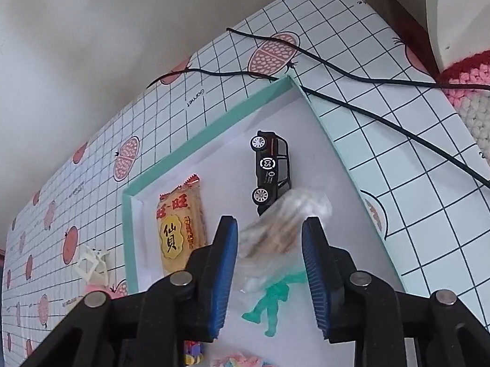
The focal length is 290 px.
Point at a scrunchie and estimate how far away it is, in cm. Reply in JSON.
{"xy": [235, 362], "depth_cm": 16.7}
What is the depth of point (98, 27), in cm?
40.7
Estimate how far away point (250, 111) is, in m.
0.267
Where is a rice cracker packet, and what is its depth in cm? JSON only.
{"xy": [180, 208], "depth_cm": 24.7}
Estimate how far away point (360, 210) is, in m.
0.192
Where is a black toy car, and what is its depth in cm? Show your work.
Location: (271, 149)
Endpoints: (256, 172), (289, 171)
Span in pixels = sqrt((289 - 256)**2 + (172 - 171)**2) = 33 px
True span ~ 2.5 cm
Depth = focal length * true span / span in pixels = 290 * 2.5 / 33 = 22.0 cm
